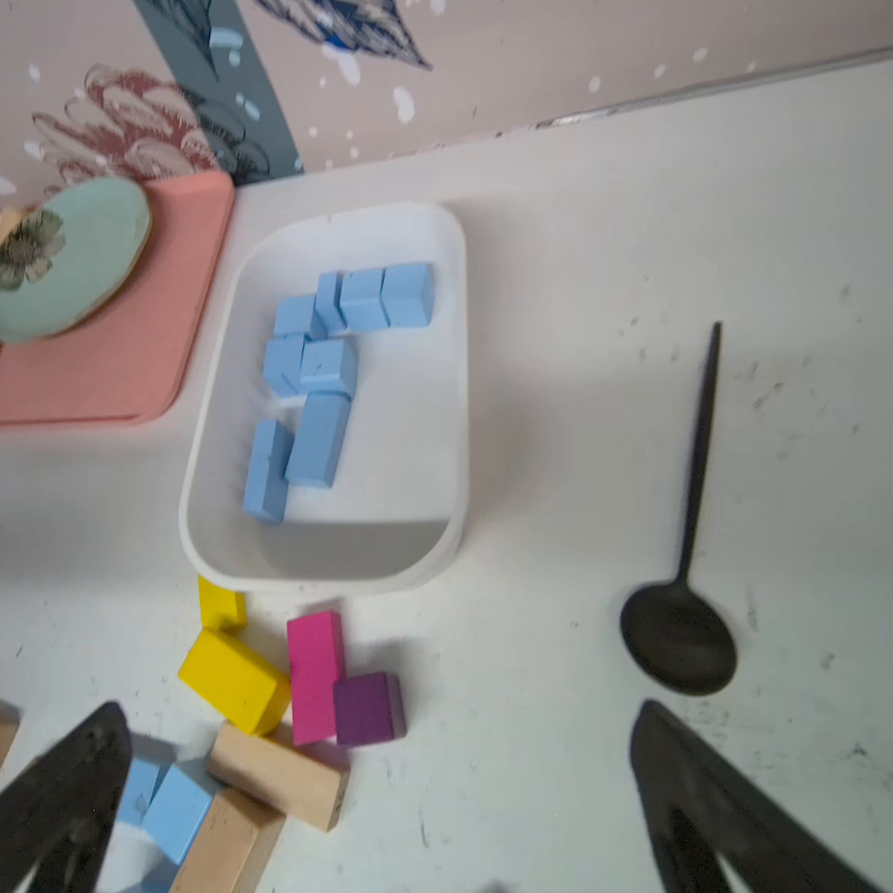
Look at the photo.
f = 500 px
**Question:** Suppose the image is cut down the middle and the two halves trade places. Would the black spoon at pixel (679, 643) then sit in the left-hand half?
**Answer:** Yes

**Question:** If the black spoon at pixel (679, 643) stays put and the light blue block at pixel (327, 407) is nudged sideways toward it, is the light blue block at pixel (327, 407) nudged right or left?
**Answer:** Right

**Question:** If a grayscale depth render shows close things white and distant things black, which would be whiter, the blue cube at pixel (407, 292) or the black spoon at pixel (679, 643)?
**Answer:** The black spoon

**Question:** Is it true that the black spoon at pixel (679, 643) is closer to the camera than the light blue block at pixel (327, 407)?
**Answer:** Yes

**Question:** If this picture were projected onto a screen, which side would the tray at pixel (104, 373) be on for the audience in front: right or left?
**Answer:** Left

